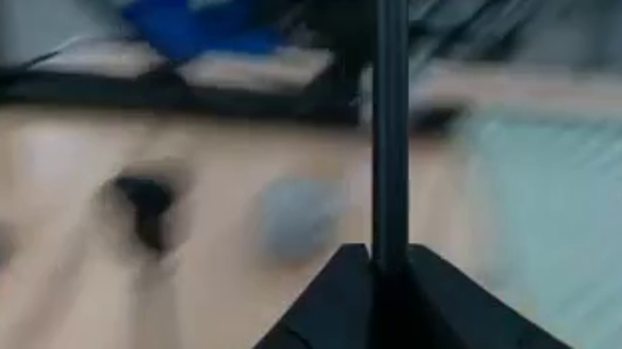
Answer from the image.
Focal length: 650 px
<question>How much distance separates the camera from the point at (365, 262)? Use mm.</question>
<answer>The camera is separated from the point at (365, 262) by 98 millimeters.</answer>
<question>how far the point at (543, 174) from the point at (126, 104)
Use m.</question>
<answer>The estimated distance from the point at (126, 104) to the point at (543, 174) is 0.416 meters.</answer>
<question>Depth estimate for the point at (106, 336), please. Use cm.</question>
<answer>The depth of the point at (106, 336) is 40.6 centimeters.</answer>
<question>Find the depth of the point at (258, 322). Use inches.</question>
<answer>From the viewpoint of this photo, the point at (258, 322) is 16.7 inches away.</answer>
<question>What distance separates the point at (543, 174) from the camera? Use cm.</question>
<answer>The camera is separated from the point at (543, 174) by 61.3 centimeters.</answer>
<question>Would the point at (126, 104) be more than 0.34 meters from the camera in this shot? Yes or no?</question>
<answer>Yes.</answer>
